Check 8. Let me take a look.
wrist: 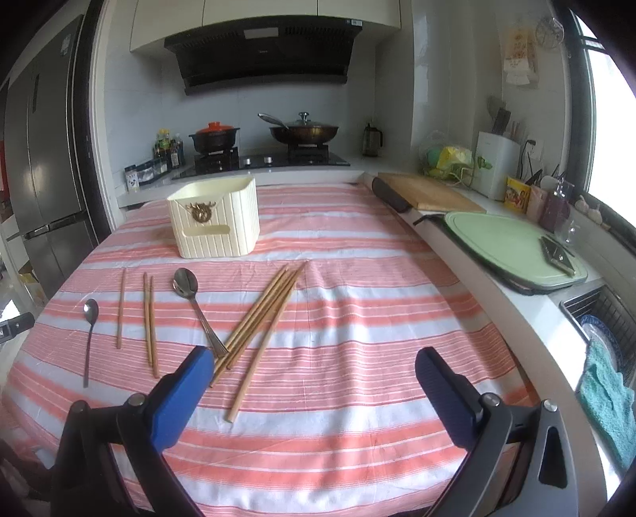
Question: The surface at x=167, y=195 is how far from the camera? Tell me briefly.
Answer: About 78.3 cm from the camera.

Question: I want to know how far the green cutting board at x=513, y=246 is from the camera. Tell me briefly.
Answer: Approximately 35.1 cm.

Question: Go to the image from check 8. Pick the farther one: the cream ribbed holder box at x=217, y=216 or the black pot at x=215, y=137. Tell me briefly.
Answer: The black pot is farther.

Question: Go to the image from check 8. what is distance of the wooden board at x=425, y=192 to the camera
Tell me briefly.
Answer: I'd estimate 56.2 cm.

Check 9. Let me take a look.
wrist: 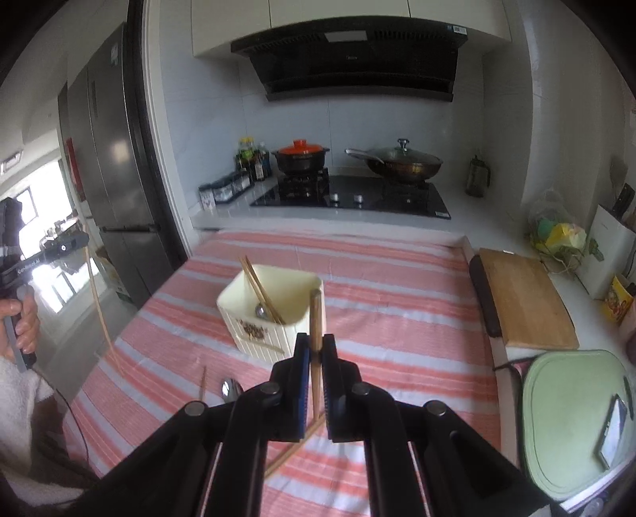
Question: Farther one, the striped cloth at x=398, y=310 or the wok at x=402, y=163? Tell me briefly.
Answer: The wok is further.

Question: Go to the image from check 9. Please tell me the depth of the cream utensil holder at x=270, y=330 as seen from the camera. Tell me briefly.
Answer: I'd say 35.4 cm.

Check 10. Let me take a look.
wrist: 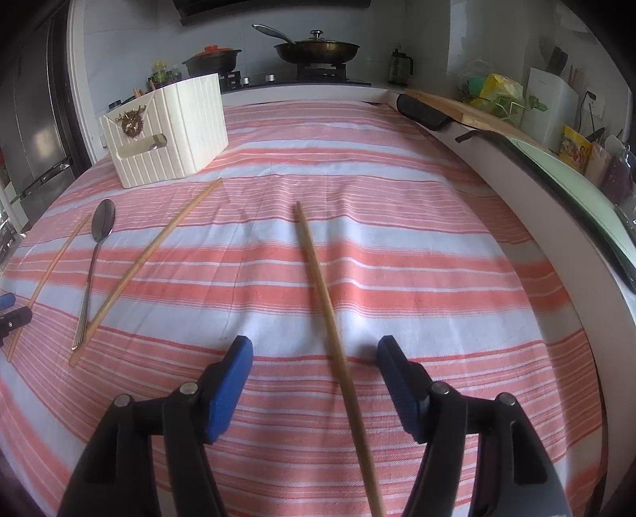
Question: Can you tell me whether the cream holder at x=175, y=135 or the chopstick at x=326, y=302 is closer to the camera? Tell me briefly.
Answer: the chopstick

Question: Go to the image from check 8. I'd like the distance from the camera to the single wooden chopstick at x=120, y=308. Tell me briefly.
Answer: It's 31.4 cm away.

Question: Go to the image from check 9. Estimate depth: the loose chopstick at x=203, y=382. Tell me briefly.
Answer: Looks like 39.4 cm.

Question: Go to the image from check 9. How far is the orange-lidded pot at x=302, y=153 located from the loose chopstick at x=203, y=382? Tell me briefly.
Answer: I'd say 84.4 cm.

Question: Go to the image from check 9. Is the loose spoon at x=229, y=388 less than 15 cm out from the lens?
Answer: No

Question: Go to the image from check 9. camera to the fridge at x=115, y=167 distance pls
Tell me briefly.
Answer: It's about 79.2 cm away.

